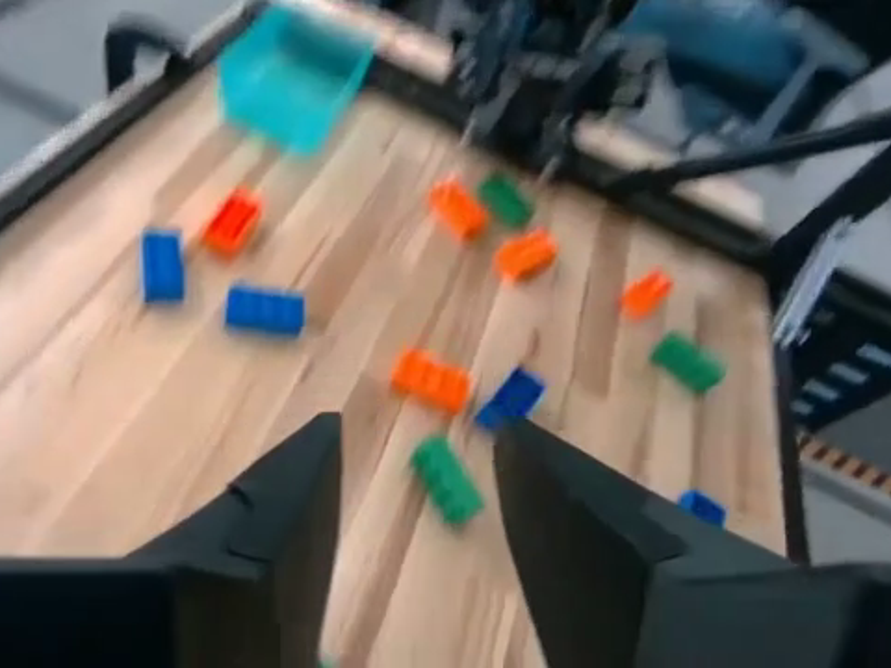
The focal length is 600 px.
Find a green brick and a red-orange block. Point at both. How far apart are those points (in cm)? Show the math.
Green brick: pixel (437, 464), depth ≈ 45.2 cm
Red-orange block: pixel (426, 379), depth ≈ 49.8 cm
Difference across the image ≈ 6.1 cm
Depth difference = 49.8 - 45.2 = 4.6 cm
Total distance = sqrt(difference across the image^2 + depth difference^2) = sqrt(6.1^2 + 4.6^2) = 7.6 cm
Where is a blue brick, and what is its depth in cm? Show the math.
Location: (268, 312)
Opposite edges: (226, 304), (305, 316)
Size in pixels = sqrt((305 - 226)^2 + (316 - 304)^2) = 80 px
Physical size ≈ 6.5 cm
Distance = focal length * physical size / size in pixels = 600 * 6.5 / 80 = 48.8 cm
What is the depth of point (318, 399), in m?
0.48
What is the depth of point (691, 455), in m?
0.55
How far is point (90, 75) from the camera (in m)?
1.95
